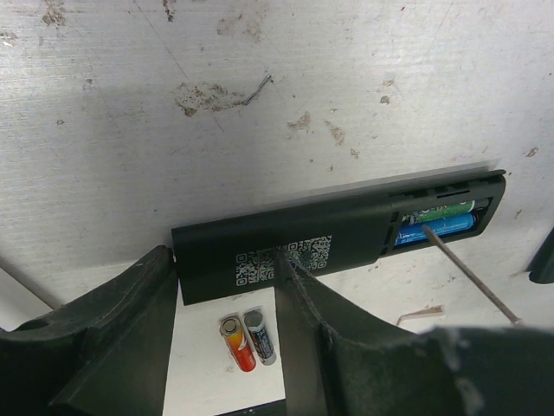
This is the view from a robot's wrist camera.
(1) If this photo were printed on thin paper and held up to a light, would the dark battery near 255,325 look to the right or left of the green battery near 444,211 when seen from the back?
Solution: right
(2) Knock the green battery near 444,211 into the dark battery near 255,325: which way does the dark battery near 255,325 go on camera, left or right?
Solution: left
